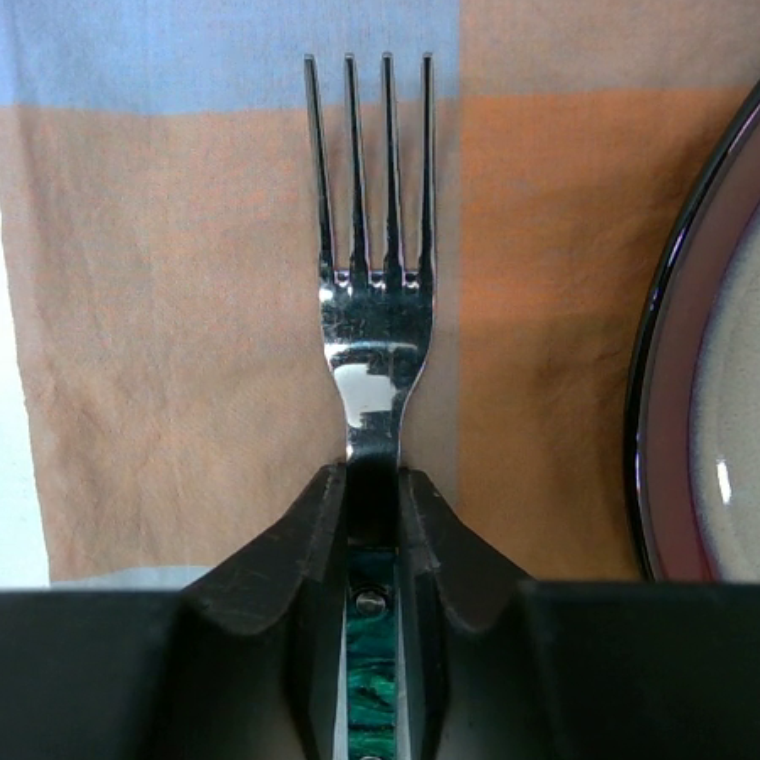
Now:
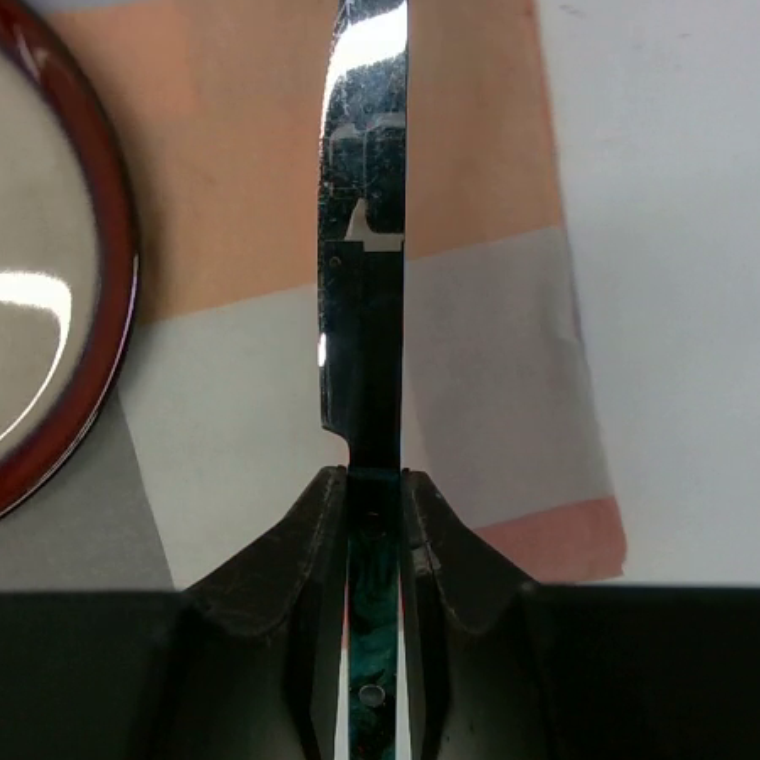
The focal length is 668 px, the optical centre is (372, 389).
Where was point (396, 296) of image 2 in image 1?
moved
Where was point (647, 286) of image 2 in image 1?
out of view
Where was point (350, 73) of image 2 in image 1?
out of view
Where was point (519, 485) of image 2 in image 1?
out of view
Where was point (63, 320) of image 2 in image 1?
out of view
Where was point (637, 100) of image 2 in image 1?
out of view
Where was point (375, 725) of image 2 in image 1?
moved
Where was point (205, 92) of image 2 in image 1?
out of view
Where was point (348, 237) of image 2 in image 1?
moved
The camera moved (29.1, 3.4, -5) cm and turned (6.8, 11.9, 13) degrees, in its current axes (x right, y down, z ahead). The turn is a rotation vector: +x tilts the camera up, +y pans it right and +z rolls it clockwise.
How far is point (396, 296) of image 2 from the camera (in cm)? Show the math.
Same point in image 1: it moved, so can't triangulate
Depth by eye ~ 12.3 cm
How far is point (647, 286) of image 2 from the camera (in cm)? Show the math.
Same point in image 1: out of view, so can't triangulate
Depth by eye ~ 25.3 cm
